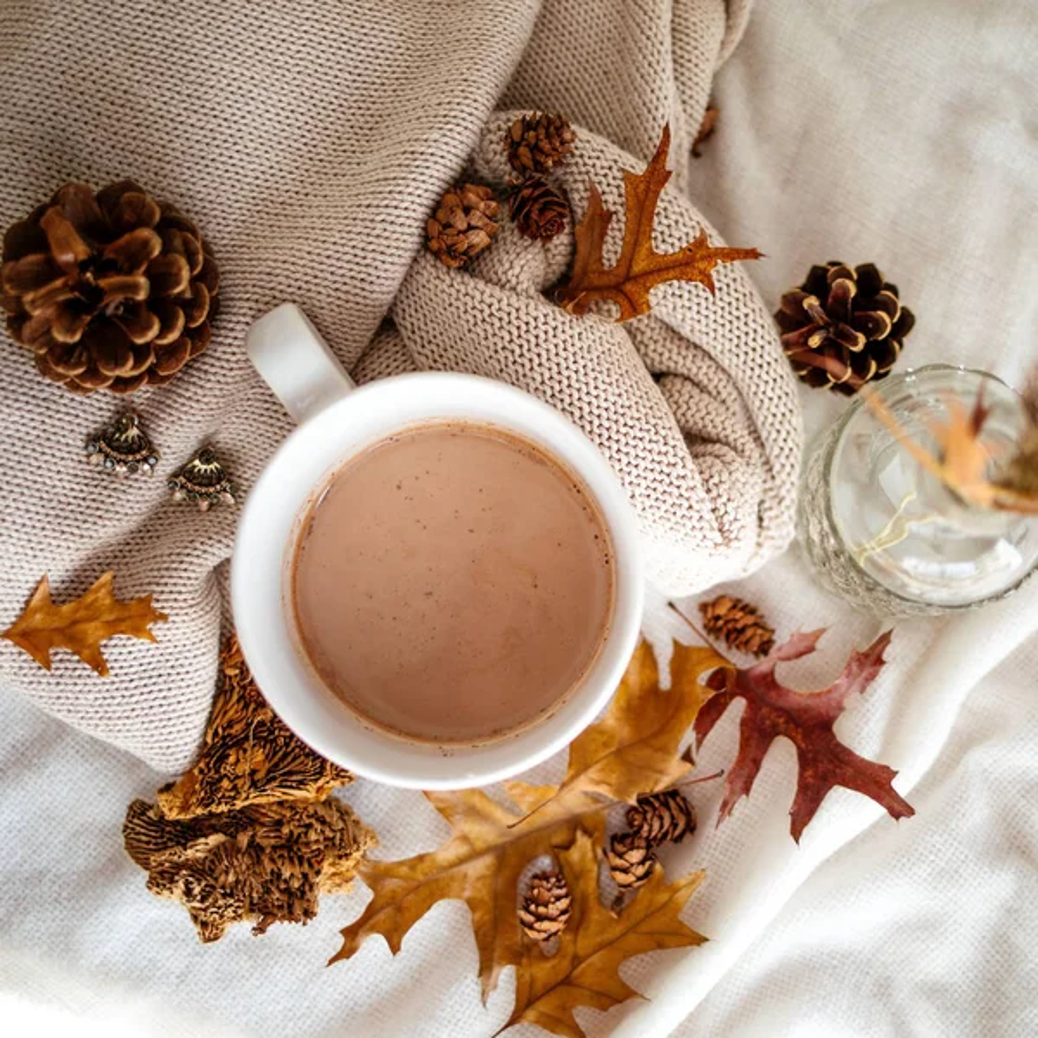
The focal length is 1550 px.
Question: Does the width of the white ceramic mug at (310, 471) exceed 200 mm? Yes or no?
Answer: no

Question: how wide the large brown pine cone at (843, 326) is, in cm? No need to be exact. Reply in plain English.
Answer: The real width of the large brown pine cone at (843, 326) is roughly 3 cm.

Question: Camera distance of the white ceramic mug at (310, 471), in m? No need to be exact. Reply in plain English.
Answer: The camera is separated from the white ceramic mug at (310, 471) by 0.37 m.

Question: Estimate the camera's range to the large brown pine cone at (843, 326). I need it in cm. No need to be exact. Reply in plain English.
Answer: The large brown pine cone at (843, 326) sits 41 cm from the camera.

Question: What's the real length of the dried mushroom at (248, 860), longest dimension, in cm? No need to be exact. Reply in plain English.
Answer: In real life, the dried mushroom at (248, 860) is about 6 cm long.

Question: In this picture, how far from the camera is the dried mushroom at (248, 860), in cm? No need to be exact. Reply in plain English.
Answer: The estimated depth of the dried mushroom at (248, 860) from the camera is 42 cm.

